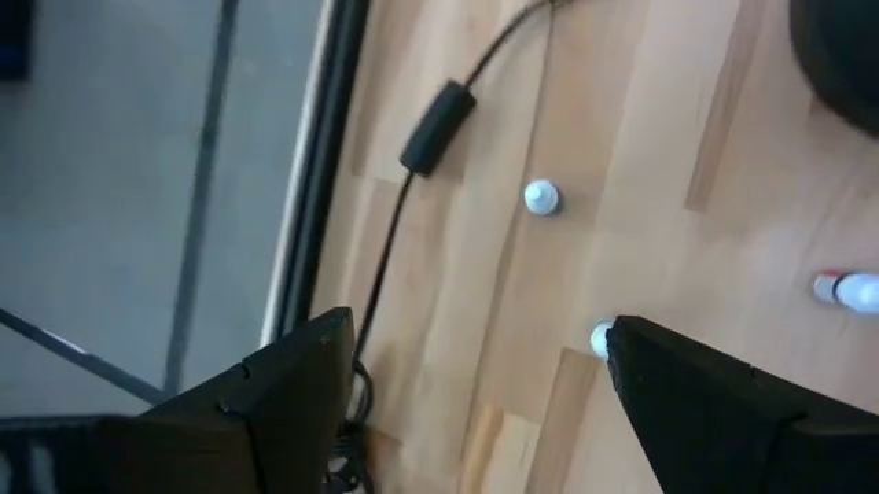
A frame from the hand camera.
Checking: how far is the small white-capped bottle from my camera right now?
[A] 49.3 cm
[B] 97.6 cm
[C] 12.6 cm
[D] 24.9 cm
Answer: D
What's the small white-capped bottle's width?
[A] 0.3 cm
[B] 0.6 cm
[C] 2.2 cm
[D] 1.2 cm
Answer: C
